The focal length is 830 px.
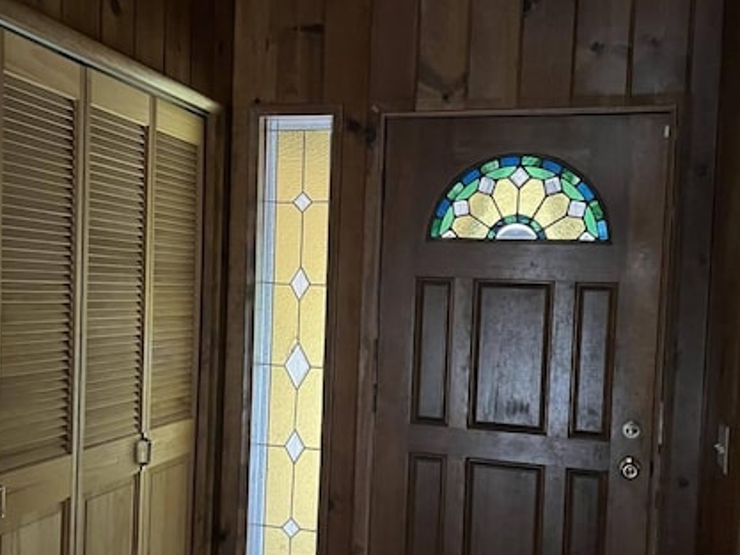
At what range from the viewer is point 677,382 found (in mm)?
2613

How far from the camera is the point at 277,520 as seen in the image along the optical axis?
9.75 feet

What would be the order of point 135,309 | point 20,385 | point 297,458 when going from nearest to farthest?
point 20,385 < point 135,309 < point 297,458

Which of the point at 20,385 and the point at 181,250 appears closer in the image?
the point at 20,385

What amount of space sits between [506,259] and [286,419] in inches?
38.0

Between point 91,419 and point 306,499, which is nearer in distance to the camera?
point 91,419

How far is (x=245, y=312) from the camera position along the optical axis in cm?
298

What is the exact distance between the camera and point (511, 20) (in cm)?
278

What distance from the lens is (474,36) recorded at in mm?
2812

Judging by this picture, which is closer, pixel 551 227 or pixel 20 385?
pixel 20 385

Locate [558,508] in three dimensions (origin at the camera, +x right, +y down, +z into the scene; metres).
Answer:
(0.62, 0.76, 2.71)

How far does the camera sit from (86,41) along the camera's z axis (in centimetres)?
219

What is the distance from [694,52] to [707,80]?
96 mm

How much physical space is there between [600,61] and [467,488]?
4.80ft

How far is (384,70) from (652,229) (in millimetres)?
1037

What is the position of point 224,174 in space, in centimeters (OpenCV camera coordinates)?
(-52, -37, 298)

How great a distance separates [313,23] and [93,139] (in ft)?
3.33

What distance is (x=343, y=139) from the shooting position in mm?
2910

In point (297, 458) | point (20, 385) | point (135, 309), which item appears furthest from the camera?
point (297, 458)

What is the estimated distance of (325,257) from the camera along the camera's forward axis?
2.94 m

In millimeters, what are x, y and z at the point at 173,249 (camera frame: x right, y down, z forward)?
(-647, -92, 2728)

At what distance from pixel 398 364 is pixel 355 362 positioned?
148mm

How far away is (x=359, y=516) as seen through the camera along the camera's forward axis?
285 centimetres
